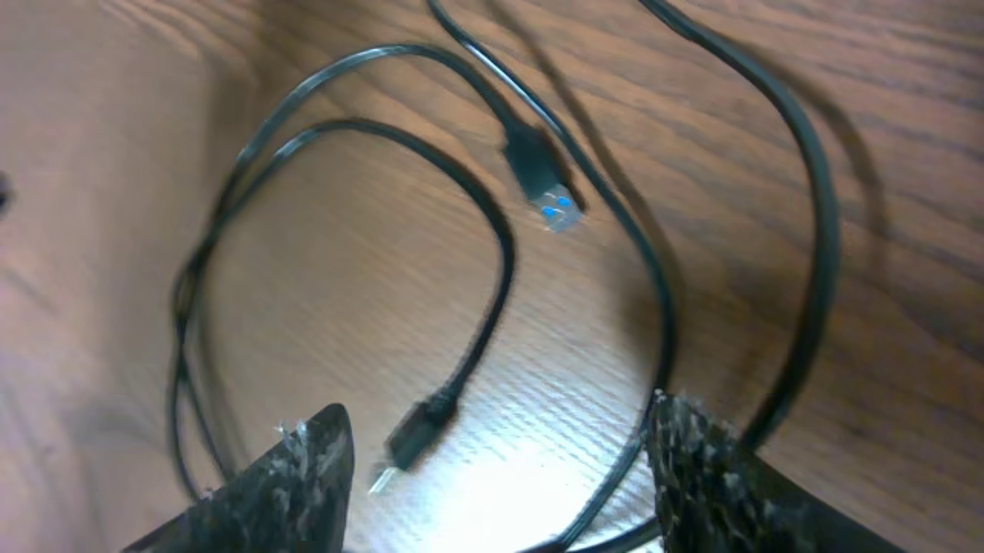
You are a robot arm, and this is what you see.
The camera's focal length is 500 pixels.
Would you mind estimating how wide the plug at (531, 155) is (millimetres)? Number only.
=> 16
